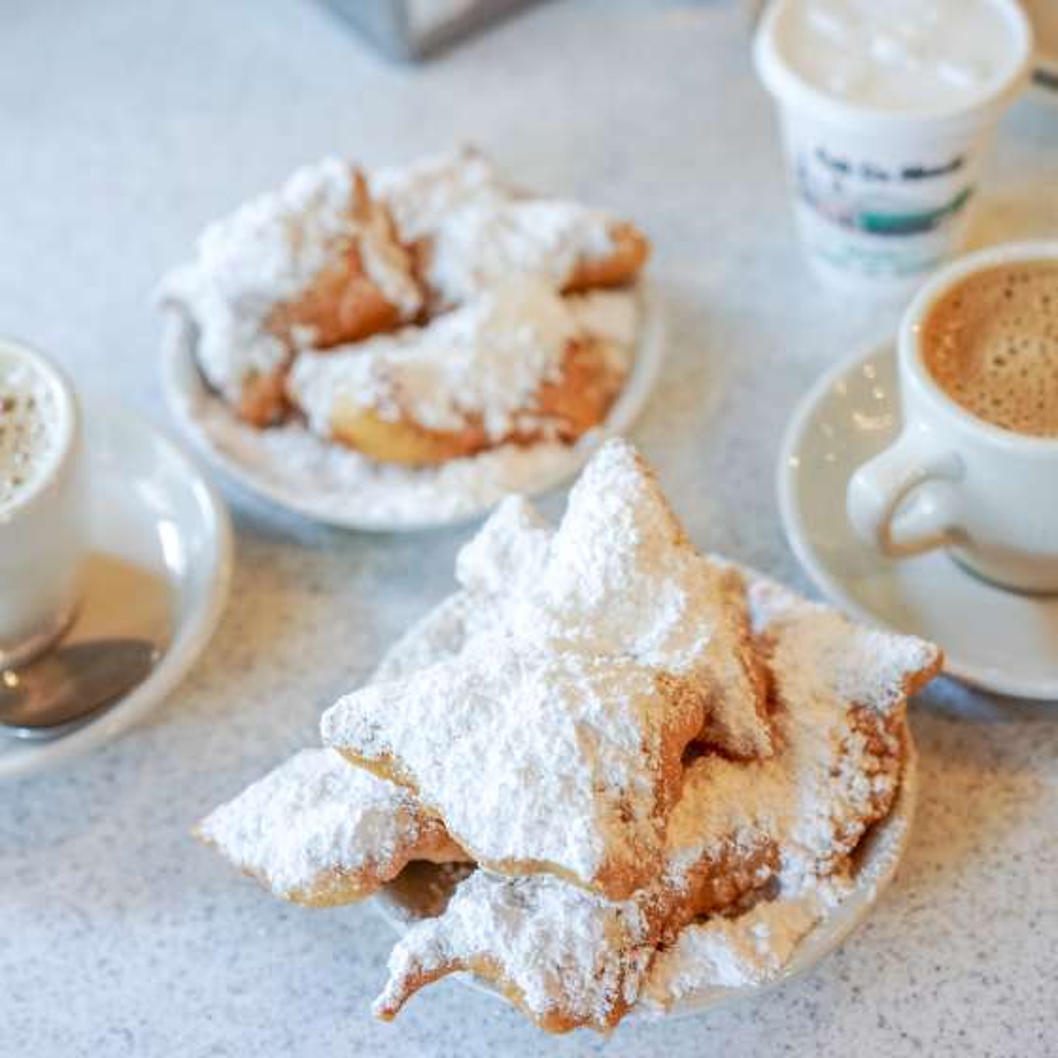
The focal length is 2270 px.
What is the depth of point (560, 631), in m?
0.630
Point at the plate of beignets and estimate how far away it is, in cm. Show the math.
Location: (599, 773)
Edges: (203, 836), (905, 716)
Apparent size = √((905 - 203)² + (836 - 716)²) = 712 px
Physical size ≈ 19.5 cm
Distance from the camera = focal length × physical size / apparent size = 2270 × 19.5 / 712 = 62.2 cm
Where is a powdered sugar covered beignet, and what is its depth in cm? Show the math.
Location: (575, 928)
Edges: (375, 1007), (775, 860)
Apparent size = √((775 - 375)² + (1007 - 860)²) = 426 px
Physical size ≈ 11.3 cm
Distance from the camera = focal length × physical size / apparent size = 2270 × 11.3 / 426 = 60.2 cm
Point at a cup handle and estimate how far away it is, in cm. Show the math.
Location: (896, 488)
Edges: (885, 554), (928, 431)
Apparent size = √((928 - 885)² + (554 - 431)²) = 130 px
Physical size ≈ 4.0 cm
Distance from the camera = focal length × physical size / apparent size = 2270 × 4.0 / 130 = 69.8 cm
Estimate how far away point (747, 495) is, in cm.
78.6
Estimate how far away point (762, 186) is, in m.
0.911
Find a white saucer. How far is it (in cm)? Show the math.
Location: (807, 953)
Edges: (376, 677), (868, 915)
Apparent size = √((868 - 376)² + (915 - 677)²) = 547 px
Physical size ≈ 15.3 cm
Distance from the camera = focal length × physical size / apparent size = 2270 × 15.3 / 547 = 63.5 cm
